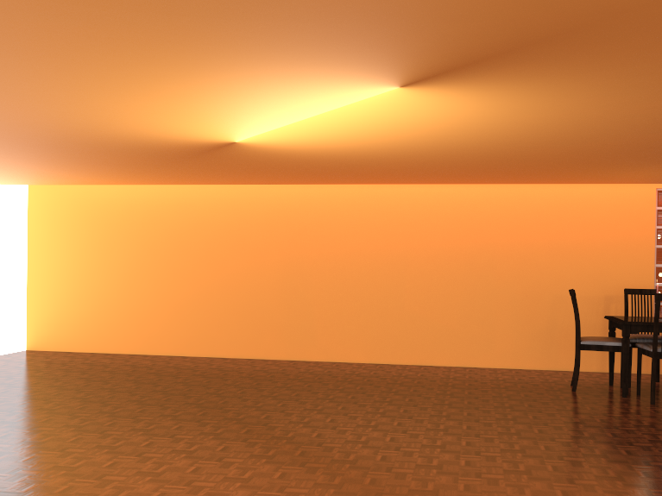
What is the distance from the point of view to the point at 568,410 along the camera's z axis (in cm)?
519

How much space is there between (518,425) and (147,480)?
2.34 meters

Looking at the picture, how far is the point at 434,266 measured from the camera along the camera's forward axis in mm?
7387

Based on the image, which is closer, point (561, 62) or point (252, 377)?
point (561, 62)

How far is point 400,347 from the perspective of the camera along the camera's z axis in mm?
7430

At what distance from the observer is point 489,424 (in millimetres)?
4678

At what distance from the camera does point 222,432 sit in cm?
437

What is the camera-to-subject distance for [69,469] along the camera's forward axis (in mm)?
3555

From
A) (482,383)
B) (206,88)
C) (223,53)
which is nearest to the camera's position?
(223,53)

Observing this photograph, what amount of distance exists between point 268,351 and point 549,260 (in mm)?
2876

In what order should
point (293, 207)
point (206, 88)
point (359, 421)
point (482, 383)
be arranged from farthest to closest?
point (293, 207) → point (482, 383) → point (359, 421) → point (206, 88)

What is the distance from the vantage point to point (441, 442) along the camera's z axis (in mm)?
4184

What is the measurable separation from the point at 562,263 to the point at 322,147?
3.31 m

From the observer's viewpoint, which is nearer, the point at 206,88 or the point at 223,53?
the point at 223,53

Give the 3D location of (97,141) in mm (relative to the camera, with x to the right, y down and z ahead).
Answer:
(-1455, -659, 4803)

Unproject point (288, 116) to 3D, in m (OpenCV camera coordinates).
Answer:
(-0.21, -0.66, 3.84)

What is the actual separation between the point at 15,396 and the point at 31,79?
3033 millimetres

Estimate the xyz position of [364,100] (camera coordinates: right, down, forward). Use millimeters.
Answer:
(151, -660, 3446)

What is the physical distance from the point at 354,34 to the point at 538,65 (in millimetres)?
751

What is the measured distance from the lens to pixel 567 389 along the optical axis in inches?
239

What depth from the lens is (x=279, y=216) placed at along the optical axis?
7.68 m

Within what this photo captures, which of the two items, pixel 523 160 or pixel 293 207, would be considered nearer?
pixel 523 160

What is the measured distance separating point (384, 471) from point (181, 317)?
15.2 ft
